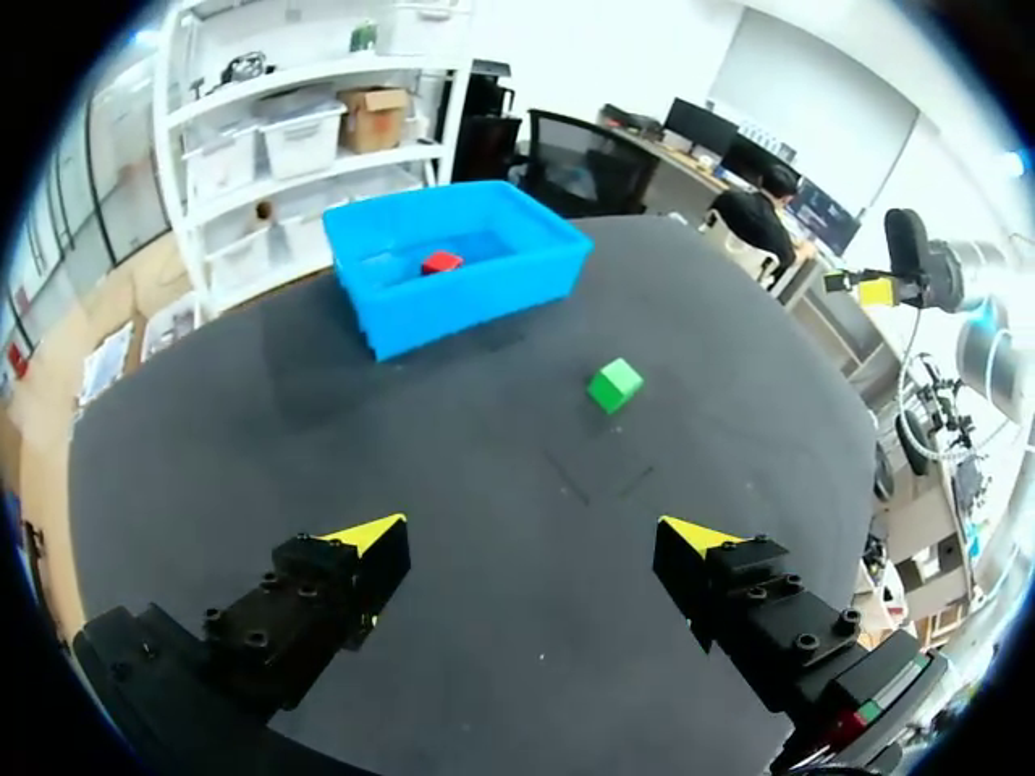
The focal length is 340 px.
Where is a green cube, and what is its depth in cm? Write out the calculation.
Location: (616, 383)
Opposite edges: (596, 402), (632, 367)
Size in the image = √((632 - 596)² + (402 - 367)²) = 50 px
Real size ≈ 4.3 cm
Depth = focal length · real size / size in the image = 340 · 4.3 / 50 = 29.2 cm
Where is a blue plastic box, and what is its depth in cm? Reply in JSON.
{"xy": [437, 222], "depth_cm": 35.4}
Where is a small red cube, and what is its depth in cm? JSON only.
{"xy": [440, 262], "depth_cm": 30.0}
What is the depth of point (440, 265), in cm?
29.7
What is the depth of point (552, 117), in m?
0.782
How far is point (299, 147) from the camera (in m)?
0.688
